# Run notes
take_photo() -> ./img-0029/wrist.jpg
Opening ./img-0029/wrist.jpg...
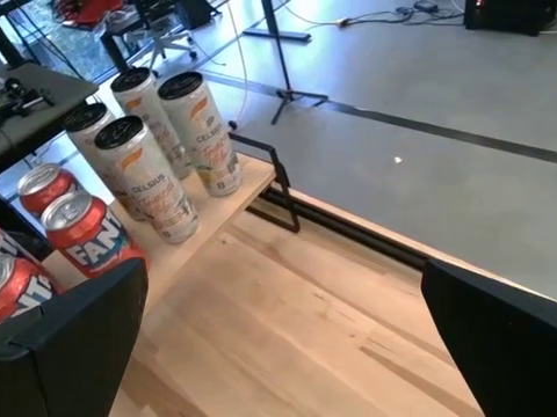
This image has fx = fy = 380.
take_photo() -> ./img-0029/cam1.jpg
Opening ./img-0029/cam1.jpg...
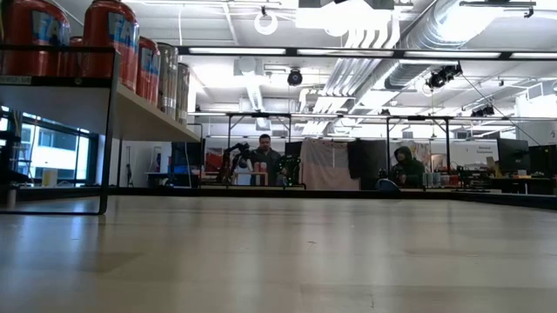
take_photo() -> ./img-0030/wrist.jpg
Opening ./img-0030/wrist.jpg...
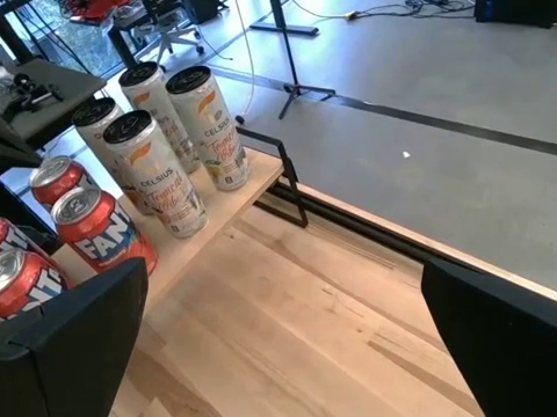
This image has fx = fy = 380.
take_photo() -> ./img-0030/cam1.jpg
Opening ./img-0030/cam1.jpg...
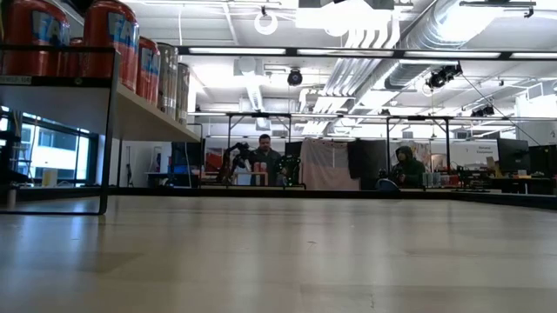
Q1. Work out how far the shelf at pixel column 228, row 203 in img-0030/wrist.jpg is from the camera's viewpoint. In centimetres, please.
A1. about 49.3 cm

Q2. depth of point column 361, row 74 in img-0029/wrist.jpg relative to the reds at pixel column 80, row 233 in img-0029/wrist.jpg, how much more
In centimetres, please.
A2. about 220.6 cm

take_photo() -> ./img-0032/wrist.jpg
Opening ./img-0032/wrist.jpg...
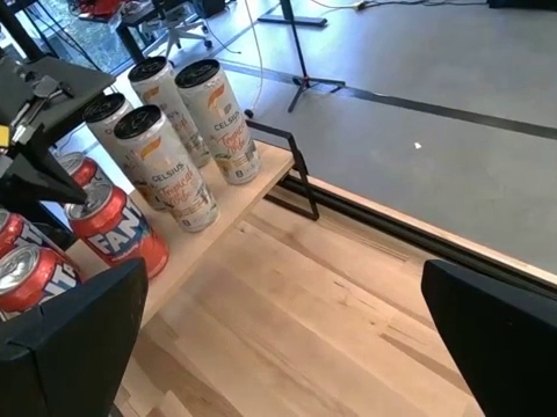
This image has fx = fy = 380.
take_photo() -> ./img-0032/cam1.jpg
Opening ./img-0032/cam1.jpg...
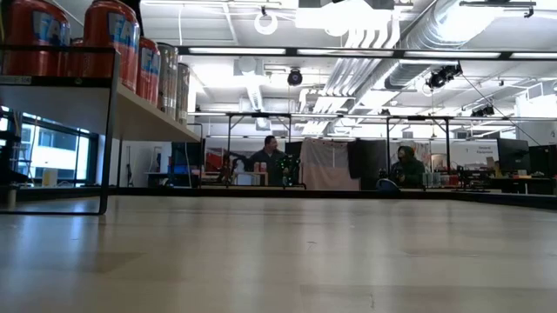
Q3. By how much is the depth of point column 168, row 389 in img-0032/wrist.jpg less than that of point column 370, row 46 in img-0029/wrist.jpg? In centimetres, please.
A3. 228.4 cm

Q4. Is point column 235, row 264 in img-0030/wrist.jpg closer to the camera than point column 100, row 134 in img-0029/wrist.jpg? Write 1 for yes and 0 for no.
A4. 0

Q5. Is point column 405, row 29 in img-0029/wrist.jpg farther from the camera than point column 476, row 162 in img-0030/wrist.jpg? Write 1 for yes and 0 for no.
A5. 1

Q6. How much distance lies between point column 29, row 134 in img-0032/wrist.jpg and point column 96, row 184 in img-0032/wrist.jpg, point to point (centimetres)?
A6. about 7.9 cm

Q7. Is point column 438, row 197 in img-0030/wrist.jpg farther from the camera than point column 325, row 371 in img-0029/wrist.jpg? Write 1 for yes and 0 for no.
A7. 1

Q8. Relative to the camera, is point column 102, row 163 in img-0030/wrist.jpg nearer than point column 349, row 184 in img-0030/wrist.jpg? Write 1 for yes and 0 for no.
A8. 1

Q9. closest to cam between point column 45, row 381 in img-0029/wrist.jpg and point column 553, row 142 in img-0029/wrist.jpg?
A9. point column 45, row 381 in img-0029/wrist.jpg

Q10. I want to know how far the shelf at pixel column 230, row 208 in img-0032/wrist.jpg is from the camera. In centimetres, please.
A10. about 48.3 cm

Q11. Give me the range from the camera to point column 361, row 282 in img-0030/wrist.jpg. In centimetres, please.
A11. about 53.5 cm

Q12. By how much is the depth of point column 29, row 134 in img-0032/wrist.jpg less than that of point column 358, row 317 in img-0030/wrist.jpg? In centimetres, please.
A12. 17.9 cm

